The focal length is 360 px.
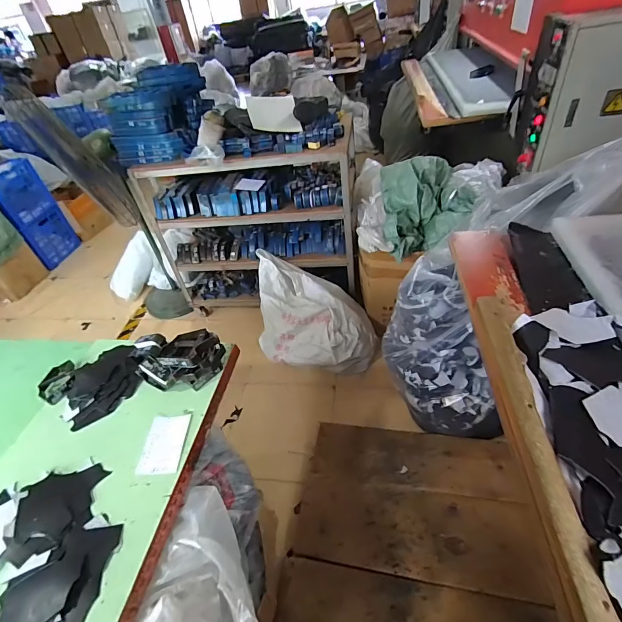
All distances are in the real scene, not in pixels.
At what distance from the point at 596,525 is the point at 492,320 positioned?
0.328m

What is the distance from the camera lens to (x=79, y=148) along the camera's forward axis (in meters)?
1.717

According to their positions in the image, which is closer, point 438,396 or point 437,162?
point 438,396

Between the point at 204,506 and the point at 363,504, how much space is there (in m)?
0.798

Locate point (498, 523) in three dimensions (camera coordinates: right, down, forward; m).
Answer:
(0.615, 0.698, 1.178)

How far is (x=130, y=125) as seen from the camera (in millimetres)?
1659

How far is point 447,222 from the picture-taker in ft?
5.014

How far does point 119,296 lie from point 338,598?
2.369 metres

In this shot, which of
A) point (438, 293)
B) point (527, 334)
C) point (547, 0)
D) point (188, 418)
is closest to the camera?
point (527, 334)

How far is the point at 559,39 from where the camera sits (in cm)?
105.8

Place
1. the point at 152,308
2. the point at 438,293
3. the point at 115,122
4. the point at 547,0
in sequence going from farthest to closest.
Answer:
the point at 152,308
the point at 115,122
the point at 547,0
the point at 438,293

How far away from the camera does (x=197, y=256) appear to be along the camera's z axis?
213.3 centimetres

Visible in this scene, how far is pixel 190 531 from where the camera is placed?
78.6 centimetres

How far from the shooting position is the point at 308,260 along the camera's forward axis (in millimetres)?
2065

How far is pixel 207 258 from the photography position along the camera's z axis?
6.975 feet

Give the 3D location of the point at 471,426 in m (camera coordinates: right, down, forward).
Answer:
(0.625, 0.449, 1.393)

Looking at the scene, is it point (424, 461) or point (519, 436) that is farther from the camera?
point (424, 461)

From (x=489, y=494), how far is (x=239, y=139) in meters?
1.775

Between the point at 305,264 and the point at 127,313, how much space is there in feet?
4.685

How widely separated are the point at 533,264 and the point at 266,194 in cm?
133.9

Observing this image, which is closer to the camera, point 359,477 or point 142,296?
point 359,477

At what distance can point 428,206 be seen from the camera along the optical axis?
5.171 ft

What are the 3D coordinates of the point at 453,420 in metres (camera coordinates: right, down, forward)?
(0.564, 0.432, 1.416)
